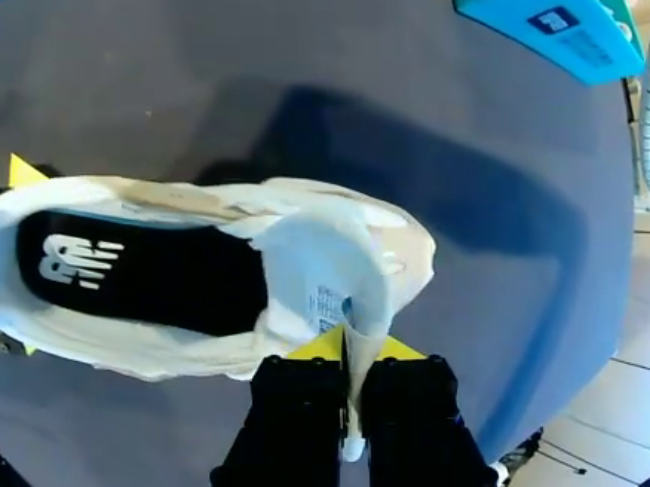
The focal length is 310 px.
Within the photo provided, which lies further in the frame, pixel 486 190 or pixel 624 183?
pixel 624 183

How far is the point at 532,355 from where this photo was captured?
35.1cm

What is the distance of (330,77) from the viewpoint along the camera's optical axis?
0.712 ft

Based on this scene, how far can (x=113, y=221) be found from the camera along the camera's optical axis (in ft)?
0.470

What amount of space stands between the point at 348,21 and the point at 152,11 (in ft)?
0.539

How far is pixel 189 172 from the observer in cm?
19.4

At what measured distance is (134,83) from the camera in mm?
170

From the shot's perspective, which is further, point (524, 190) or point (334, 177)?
point (524, 190)

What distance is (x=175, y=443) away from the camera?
0.206 m

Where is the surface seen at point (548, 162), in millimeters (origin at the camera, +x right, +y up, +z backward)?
(289, 100, -321)

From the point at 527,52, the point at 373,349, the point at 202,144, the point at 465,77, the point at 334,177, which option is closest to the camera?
the point at 373,349

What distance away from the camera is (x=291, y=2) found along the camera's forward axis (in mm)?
197

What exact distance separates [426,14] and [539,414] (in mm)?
627

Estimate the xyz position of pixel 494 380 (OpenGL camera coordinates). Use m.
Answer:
(0.207, -0.180, -0.326)

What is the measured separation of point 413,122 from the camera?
24.5 centimetres

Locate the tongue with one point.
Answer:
(339,279)

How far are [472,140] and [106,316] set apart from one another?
1.102ft

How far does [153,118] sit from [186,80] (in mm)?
35
